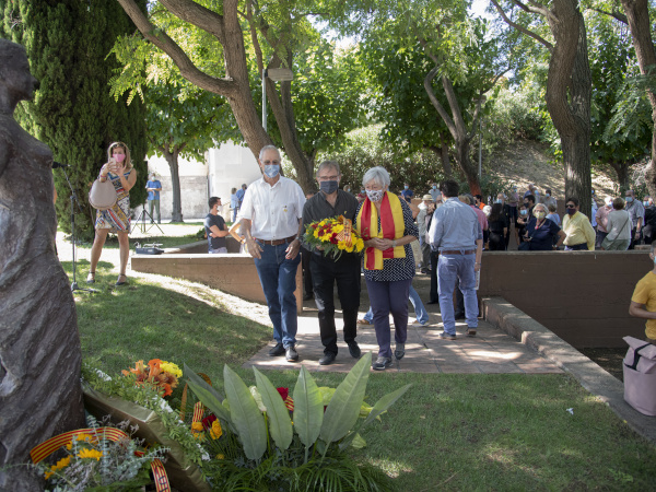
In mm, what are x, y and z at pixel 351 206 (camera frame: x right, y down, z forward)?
(233, -395, 5818)

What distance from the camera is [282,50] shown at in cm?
1024

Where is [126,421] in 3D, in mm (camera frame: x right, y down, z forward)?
(-968, 842, 2814)

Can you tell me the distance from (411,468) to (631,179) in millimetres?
37157

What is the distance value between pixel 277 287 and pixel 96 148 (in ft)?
27.3

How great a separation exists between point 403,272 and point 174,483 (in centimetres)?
324

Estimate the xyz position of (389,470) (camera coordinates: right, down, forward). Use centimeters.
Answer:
(38, 138, 361)

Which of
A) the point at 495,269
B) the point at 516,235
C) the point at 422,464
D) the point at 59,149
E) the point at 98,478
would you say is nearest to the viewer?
the point at 98,478

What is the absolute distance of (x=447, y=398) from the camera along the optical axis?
187 inches

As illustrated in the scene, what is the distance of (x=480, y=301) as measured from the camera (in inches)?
355

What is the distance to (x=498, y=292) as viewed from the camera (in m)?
9.21

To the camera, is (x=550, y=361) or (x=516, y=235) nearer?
(x=550, y=361)

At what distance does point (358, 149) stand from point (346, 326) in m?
28.9

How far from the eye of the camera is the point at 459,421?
4.31 meters

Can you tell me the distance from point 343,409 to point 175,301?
4.90 m

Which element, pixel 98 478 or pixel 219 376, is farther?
pixel 219 376

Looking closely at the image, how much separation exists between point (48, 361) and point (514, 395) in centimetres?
363

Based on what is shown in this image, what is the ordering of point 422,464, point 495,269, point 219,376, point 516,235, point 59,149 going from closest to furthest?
point 422,464
point 219,376
point 495,269
point 59,149
point 516,235

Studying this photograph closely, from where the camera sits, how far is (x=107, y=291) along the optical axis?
290 inches

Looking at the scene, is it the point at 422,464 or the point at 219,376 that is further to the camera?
the point at 219,376

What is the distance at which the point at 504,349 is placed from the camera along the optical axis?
6654mm

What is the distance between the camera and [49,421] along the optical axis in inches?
105

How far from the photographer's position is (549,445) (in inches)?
155
